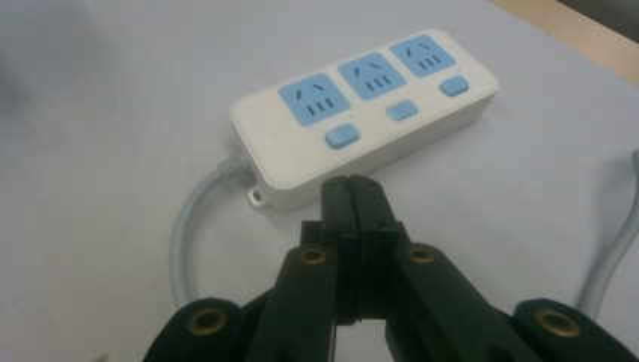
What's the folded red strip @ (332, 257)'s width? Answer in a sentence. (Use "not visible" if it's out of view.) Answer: not visible
Would you mind estimating how wide the strip @ (362, 113) is? Tell me briefly. (Use "not visible" if it's out of view.) Answer: Just about 0.073m.
